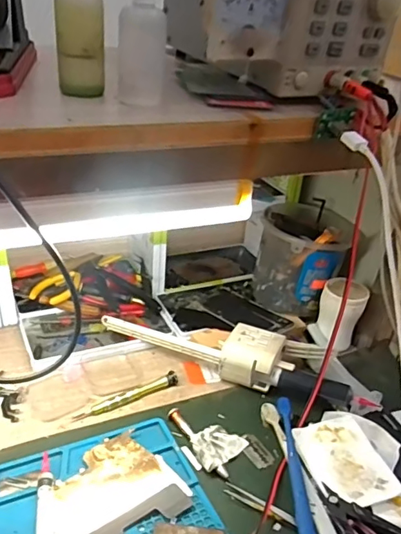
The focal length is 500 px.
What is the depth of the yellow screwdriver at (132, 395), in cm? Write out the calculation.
Edges: (74, 421), (177, 376)
Real size across the line of sight ~ 12.3 cm
Apparent size = sqrt((177 - 74)**2 + (421 - 376)**2) = 112 px
Depth = focal length * real size / apparent size = 500 * 12.3 / 112 = 54.9 cm
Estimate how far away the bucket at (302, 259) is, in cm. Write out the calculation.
Edges: (302, 204), (302, 318)
Real size across the line of sight ~ 15.8 cm
Apparent size = 318 - 204 = 114 px
Depth = focal length * real size / apparent size = 500 * 15.8 / 114 = 69.3 cm
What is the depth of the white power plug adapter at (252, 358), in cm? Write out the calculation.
Edges: (221, 349), (282, 366)
Real size across the line of sight ~ 7.5 cm
Apparent size = sqrt((282 - 221)**2 + (366 - 349)**2) = 63 px
Depth = focal length * real size / apparent size = 500 * 7.5 / 63 = 59.5 cm
